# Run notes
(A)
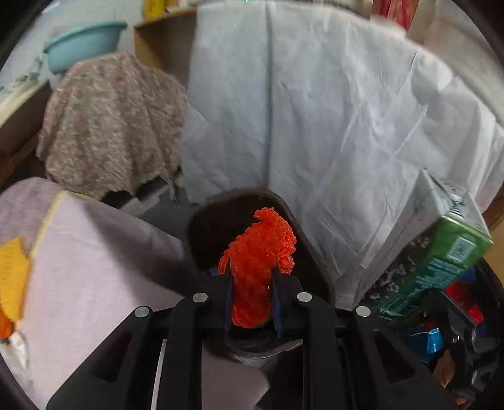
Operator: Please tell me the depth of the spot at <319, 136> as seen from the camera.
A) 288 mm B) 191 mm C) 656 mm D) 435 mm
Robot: A) 288 mm
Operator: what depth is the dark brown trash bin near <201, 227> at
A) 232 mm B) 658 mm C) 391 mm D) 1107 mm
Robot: C) 391 mm
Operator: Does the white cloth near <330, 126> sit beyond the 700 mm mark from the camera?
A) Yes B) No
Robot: B) No
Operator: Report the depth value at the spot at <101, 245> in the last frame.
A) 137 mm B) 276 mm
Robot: A) 137 mm
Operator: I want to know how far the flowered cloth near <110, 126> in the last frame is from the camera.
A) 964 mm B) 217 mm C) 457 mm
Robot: C) 457 mm
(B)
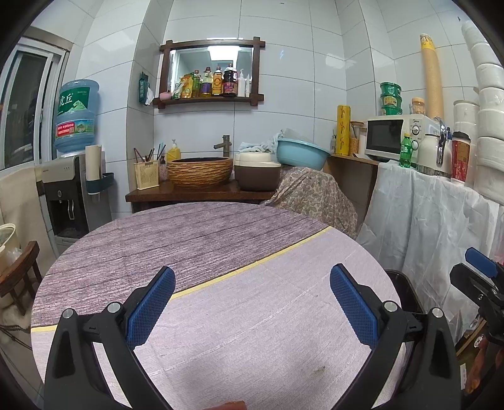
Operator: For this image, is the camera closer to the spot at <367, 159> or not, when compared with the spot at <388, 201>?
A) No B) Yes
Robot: A) No
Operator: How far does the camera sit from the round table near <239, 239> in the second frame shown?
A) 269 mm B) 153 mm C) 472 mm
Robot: C) 472 mm
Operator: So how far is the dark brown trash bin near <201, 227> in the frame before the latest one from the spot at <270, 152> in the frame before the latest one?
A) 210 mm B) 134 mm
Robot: A) 210 mm
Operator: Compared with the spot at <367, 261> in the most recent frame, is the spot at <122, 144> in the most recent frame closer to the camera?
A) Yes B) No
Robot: B) No
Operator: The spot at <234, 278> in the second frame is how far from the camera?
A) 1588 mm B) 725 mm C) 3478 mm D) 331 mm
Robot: D) 331 mm
